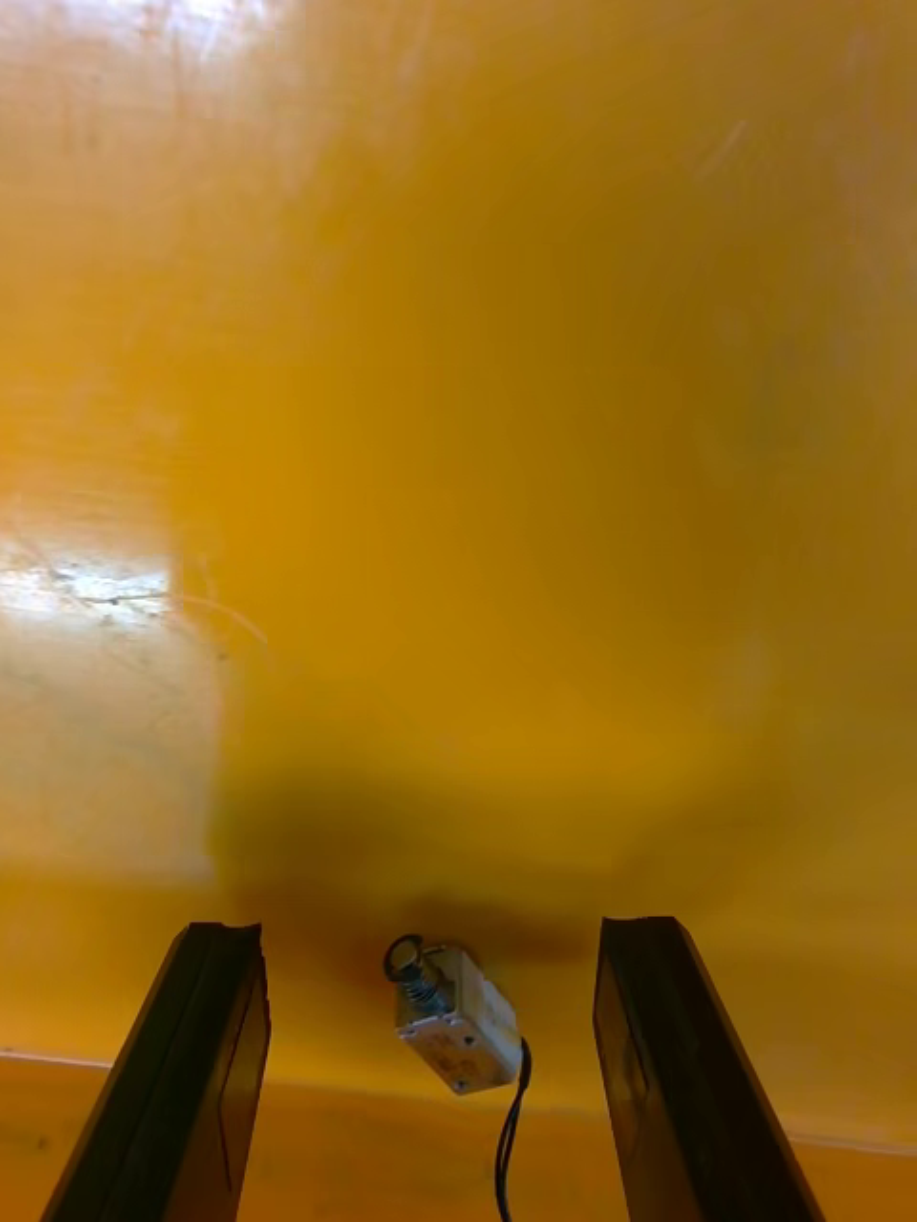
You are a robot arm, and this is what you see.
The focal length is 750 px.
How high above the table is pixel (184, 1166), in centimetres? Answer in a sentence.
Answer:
It's 3.6 cm up.
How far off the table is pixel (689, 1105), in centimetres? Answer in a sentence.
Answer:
Its height is 3.0 cm.
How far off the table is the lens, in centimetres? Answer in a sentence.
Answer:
The camera is at 6.6 cm.
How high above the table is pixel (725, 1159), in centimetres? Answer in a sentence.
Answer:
Its height is 3.5 cm.
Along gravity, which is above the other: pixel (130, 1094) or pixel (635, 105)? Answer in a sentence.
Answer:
It's pixel (130, 1094).
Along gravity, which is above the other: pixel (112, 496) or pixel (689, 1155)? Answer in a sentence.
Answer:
Pixel (689, 1155) is higher.
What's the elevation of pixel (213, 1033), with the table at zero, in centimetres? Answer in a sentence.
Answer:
It's 2.3 cm up.
